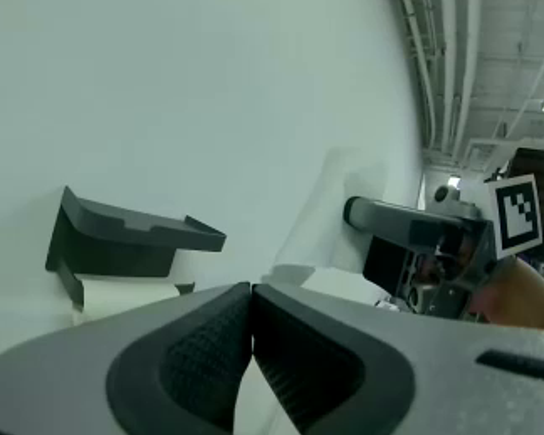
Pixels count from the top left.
Operator: Which object has the greater depth, the spot at pixel x=193, y=232 or the point at pixel x=126, y=237?
Robot: The spot at pixel x=193, y=232.
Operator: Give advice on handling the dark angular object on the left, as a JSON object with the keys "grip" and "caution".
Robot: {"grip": "close the fingers gently on a solid edge", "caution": "avoid knocking the pale item beneath it"}
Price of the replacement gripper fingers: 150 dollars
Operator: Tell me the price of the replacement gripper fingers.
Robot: The replacement gripper fingers cost 150 dollars.
Operator: is the spot at pixel x=165, y=234 behind the spot at pixel x=366, y=4 depth-wise
Write 1 for yes and 0 for no.
Robot: 0
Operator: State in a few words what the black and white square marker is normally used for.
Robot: Visual tracking by a camera
Operator: Estimate the distance between the camera and the spot at pixel x=474, y=138.
Robot: 285.3 centimeters.
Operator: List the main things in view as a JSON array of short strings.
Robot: ["black gripper fingers", "dark grey angular holder", "white wall or surface", "robotic device with a cylindrical part", "black and white square marker", "ceiling pipes"]
